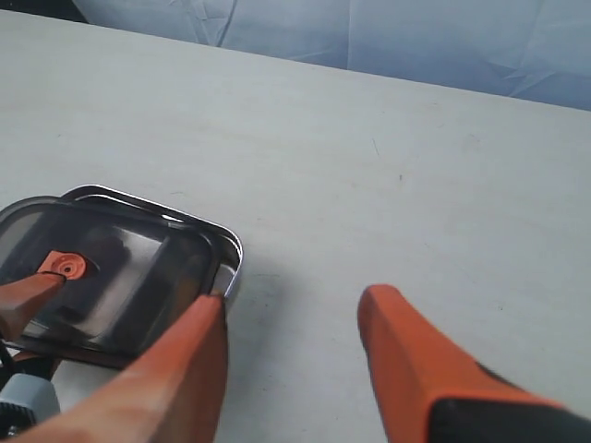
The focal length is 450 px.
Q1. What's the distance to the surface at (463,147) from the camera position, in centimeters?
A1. Estimated at 59.0 cm.

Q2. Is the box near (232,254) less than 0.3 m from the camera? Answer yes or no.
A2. No

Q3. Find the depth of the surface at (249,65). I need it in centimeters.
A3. Looks like 70.3 cm.

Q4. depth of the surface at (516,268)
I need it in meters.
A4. 0.490 m or so.

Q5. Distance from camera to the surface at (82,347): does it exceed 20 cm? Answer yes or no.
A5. Yes

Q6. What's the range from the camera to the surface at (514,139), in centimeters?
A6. About 59.4 cm from the camera.

